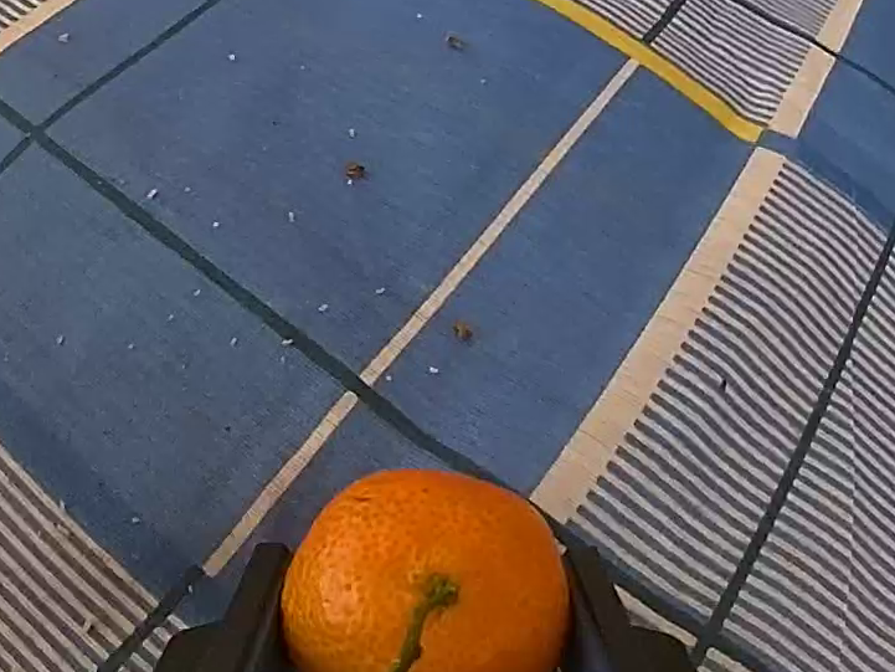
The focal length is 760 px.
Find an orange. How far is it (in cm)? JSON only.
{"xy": [423, 595], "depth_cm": 9.2}
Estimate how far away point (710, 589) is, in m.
0.125
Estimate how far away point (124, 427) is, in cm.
12.9
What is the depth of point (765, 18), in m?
0.184
